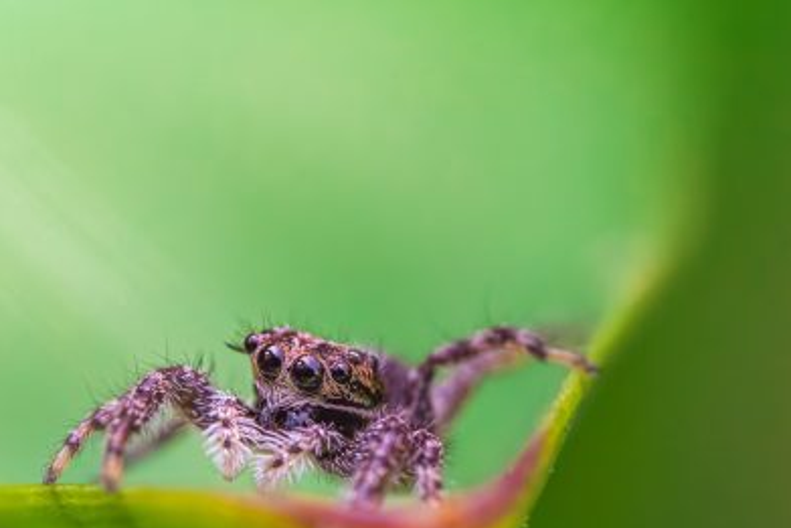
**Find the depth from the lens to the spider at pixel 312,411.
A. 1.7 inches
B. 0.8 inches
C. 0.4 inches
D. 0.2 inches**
A. 1.7 inches

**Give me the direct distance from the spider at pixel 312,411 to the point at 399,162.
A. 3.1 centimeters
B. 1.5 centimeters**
B. 1.5 centimeters

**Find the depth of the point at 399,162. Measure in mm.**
29 millimeters.

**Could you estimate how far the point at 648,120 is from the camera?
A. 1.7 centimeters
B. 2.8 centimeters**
B. 2.8 centimeters

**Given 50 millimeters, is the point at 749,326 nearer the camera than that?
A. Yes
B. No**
A. Yes

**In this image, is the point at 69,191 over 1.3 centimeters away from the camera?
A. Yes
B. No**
A. Yes

